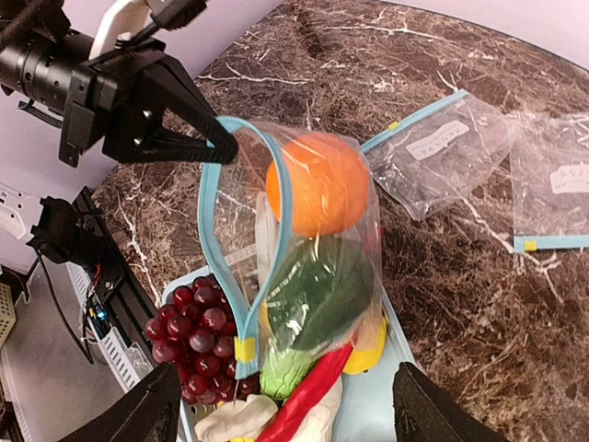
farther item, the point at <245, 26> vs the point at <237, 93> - The point at <245, 26>.
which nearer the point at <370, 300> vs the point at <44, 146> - The point at <370, 300>.
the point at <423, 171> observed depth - 342 mm.
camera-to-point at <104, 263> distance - 472 mm.
